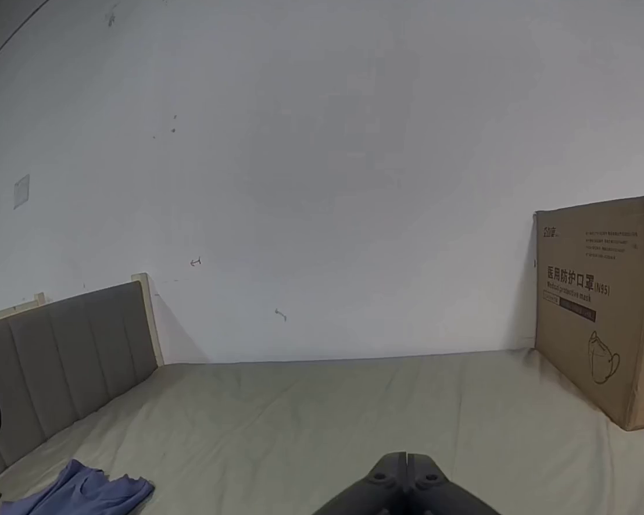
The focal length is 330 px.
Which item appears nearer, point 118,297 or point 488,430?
point 488,430

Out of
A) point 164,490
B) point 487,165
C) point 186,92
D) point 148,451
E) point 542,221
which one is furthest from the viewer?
point 186,92

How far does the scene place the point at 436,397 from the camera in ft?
2.404

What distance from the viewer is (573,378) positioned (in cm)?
67.0

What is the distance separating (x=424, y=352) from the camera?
1.092 m

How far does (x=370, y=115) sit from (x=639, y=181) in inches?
42.15

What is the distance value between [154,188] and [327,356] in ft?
3.201

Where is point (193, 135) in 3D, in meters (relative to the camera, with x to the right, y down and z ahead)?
(-0.520, -0.490, 1.234)

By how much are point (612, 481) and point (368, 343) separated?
35.00 inches

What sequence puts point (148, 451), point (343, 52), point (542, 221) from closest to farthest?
1. point (148, 451)
2. point (542, 221)
3. point (343, 52)

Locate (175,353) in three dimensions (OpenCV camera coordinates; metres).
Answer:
(-0.637, 0.372, 1.299)

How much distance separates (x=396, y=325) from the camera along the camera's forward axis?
1107 millimetres

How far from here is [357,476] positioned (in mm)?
479

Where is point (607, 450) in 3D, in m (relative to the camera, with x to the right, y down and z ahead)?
(0.510, 0.341, 0.368)

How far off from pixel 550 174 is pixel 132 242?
1647 millimetres

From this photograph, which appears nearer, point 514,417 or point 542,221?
point 514,417

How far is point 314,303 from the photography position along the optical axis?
116.4 cm

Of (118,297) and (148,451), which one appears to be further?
(118,297)

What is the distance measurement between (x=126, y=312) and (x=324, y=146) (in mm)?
938

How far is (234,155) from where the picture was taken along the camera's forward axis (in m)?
1.200

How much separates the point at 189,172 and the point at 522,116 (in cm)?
123.9

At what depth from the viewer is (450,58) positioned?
101.3 centimetres

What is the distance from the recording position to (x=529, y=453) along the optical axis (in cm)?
43.7
